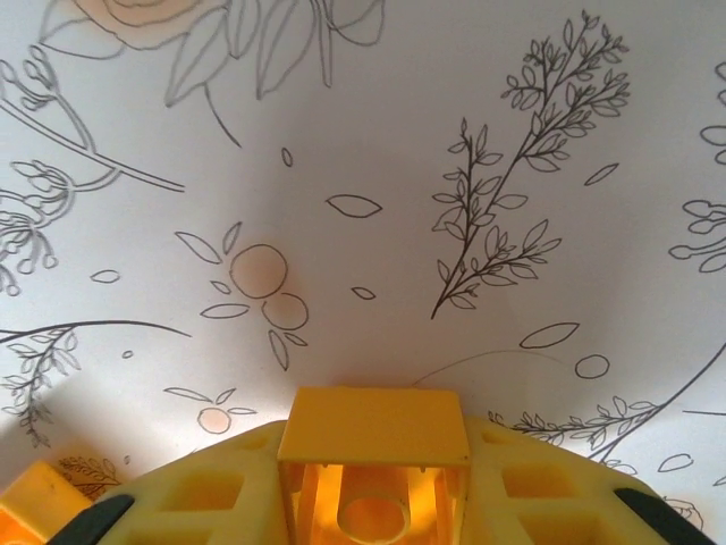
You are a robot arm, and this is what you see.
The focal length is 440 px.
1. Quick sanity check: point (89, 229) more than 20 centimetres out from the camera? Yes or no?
no
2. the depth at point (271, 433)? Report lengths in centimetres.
It's roughly 8.5 centimetres from the lens.
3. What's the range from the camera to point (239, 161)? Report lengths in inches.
About 3.2 inches from the camera.
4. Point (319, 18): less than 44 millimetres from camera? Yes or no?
no
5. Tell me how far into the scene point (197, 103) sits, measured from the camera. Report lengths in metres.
The depth is 0.079 metres.
